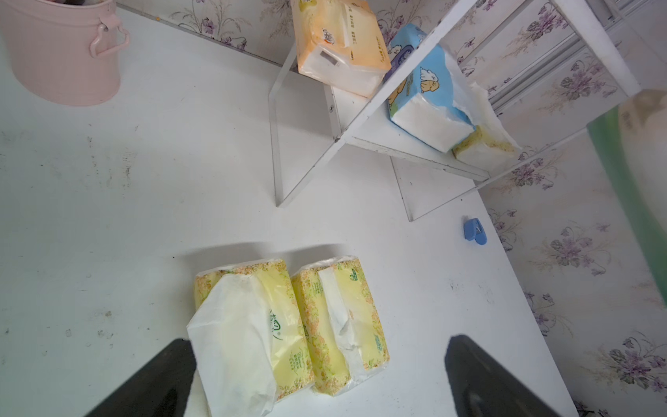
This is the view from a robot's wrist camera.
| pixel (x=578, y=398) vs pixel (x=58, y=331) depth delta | 17.4 inches |
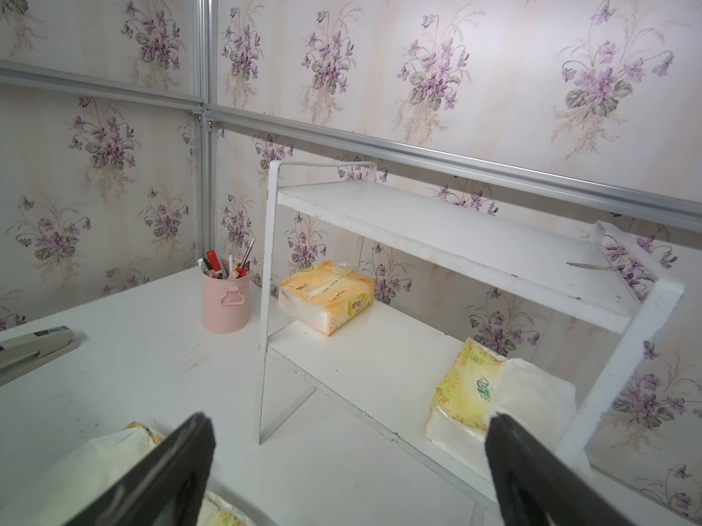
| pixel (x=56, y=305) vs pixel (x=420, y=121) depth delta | 3.2 inches |
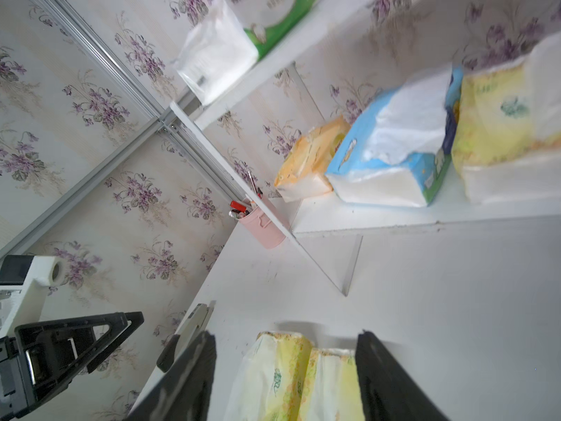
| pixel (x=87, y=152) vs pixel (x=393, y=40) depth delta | 7.8 inches |
